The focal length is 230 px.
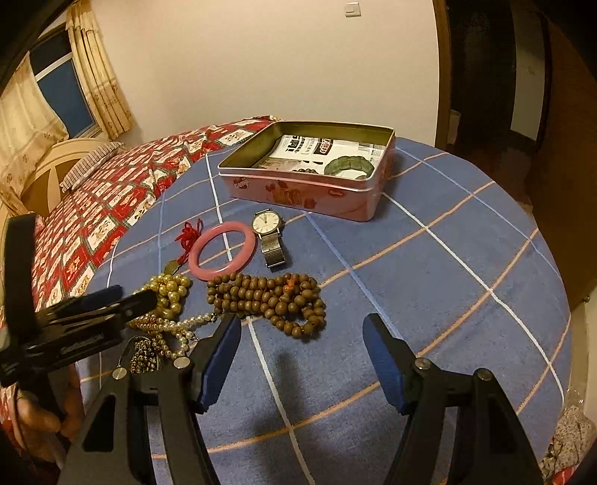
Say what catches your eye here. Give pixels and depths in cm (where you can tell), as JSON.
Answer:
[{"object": "green bangle", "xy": [349, 166]}, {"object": "paper leaflet", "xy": [324, 149], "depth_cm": 32.3}, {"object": "blue plaid sheet", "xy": [428, 298], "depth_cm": 15.5}]

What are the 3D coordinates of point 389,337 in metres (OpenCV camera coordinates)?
(0.038, 0.035, 0.090)

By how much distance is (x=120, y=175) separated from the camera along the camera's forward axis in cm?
64.0

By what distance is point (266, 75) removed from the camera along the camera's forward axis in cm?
114.1

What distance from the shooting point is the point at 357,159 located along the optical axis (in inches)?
10.58

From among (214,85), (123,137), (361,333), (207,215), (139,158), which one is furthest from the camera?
(123,137)

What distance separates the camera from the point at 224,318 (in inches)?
4.20

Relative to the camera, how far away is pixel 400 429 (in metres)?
0.10

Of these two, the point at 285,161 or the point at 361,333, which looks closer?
the point at 361,333

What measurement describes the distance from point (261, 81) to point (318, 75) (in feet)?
1.37

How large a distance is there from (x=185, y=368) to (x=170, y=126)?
8.306ft

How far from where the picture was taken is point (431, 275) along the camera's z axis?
167 mm

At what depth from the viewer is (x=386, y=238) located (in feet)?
0.66

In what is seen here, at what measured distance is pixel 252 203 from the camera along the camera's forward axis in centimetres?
27.8

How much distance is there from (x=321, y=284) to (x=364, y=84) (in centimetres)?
131.3

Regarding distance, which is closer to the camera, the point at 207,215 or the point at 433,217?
the point at 433,217

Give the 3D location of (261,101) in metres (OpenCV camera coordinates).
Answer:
(-0.280, -1.089, 1.324)

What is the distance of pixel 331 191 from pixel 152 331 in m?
0.21
